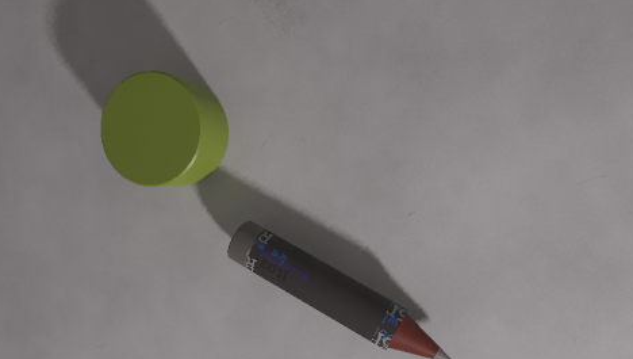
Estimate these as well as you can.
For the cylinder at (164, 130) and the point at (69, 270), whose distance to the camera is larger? the point at (69, 270)
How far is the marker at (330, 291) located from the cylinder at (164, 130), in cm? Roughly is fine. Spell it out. nine centimetres
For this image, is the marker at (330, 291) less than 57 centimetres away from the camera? yep
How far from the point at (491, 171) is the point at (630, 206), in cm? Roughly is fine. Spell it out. five centimetres
